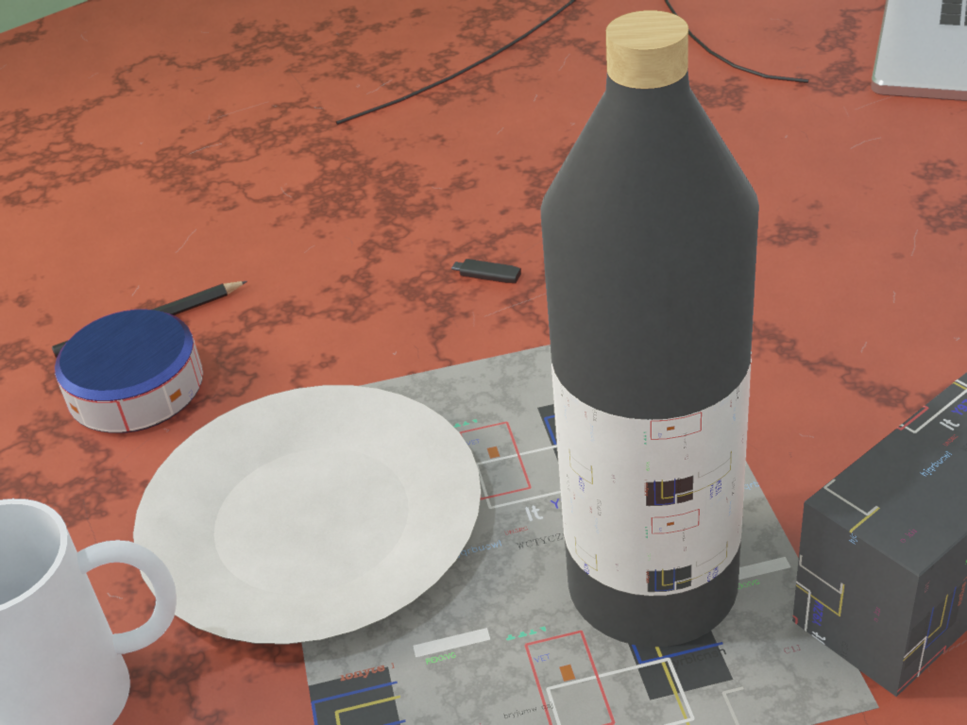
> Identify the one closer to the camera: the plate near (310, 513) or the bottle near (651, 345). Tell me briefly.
Should be the bottle.
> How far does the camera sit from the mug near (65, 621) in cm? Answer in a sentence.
The camera is 60.6 cm from the mug near (65, 621).
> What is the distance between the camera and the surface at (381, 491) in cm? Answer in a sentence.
That's 75.5 cm.
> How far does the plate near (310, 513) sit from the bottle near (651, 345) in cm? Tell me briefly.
28.2 cm
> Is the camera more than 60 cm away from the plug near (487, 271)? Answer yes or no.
yes
